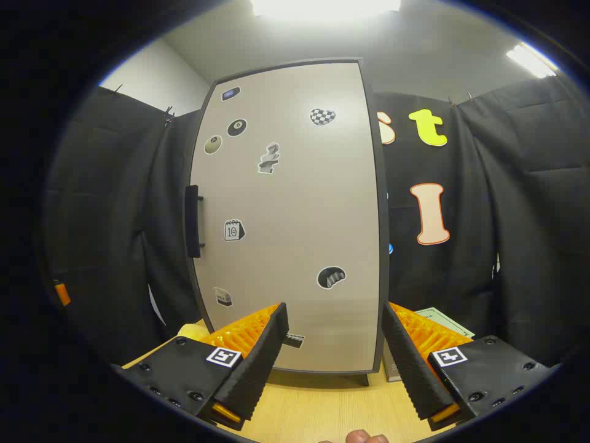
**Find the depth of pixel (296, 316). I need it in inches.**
12.9

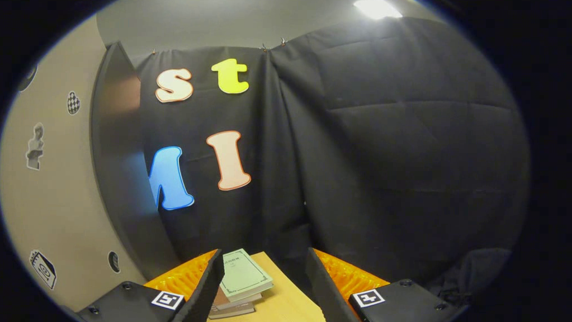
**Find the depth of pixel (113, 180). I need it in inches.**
8.8

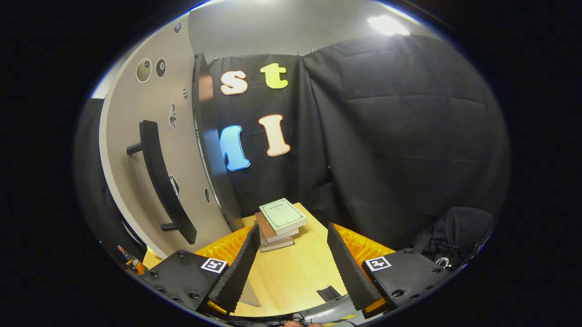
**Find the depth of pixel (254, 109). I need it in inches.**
34.5

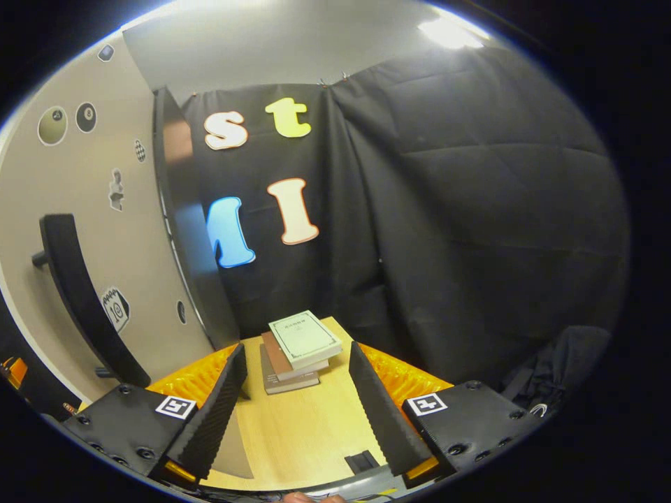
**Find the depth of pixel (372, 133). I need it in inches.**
31.5

